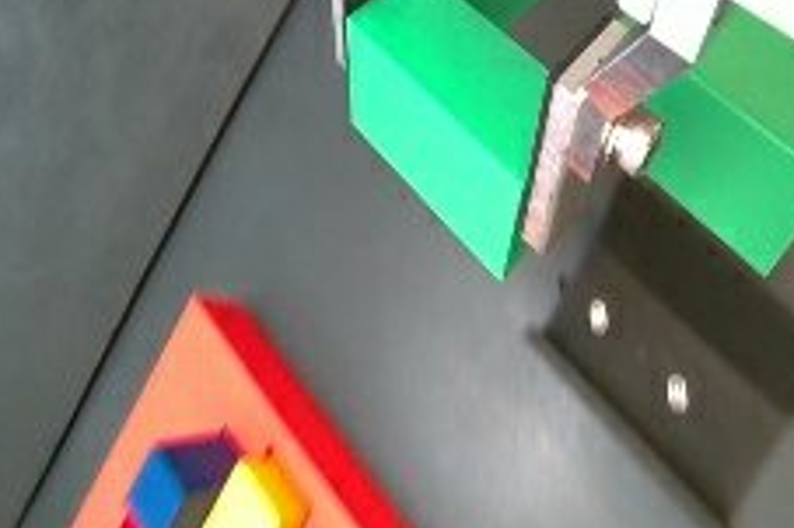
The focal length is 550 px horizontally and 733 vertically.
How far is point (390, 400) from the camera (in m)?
0.36
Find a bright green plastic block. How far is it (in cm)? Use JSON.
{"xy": [442, 89], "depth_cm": 14.5}
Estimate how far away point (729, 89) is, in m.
0.15
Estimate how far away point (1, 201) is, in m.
0.40
